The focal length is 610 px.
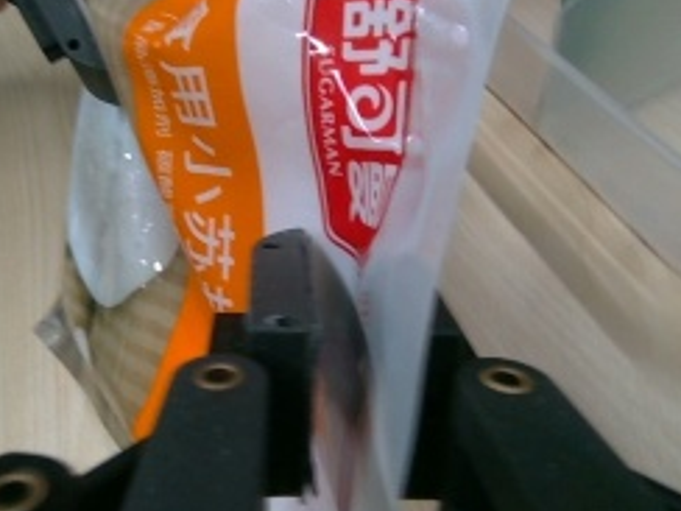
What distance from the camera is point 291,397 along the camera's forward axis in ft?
0.24

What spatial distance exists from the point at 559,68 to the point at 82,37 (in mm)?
140

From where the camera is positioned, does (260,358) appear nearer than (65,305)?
Yes

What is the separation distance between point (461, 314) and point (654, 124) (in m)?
0.11

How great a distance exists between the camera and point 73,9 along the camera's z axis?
0.16 metres

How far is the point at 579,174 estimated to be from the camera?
224 millimetres

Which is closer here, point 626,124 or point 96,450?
point 626,124

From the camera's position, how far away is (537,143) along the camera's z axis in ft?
0.79

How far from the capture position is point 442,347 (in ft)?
0.26

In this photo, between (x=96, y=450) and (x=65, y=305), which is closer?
(x=96, y=450)

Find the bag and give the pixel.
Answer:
(347,79)

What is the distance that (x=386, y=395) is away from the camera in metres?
0.08

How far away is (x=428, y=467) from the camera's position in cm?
7.9

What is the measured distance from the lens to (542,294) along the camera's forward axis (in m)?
0.20

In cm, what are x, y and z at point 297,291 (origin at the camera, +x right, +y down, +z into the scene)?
(-0.6, 0.5, 8.2)

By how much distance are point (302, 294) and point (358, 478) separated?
2.7cm

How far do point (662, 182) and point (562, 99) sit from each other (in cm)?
4.3

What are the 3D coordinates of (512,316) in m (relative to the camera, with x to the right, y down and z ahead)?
(0.054, 0.019, 0.202)
